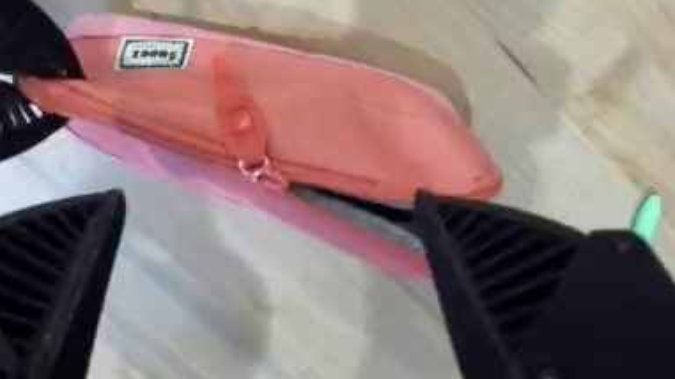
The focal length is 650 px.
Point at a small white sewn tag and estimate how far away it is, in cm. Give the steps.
Position in the image: (144, 52)
Edge pixels: (119, 53), (190, 53)
Size in the image = 190 - 119 = 71 px
Real size: about 3.5 cm
Depth = focal length * real size / size in the image = 650 * 3.5 / 71 = 32.0 cm
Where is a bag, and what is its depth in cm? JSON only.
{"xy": [243, 116], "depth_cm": 27.2}
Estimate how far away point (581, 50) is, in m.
0.325
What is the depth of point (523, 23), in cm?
32.4
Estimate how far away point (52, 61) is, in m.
0.279
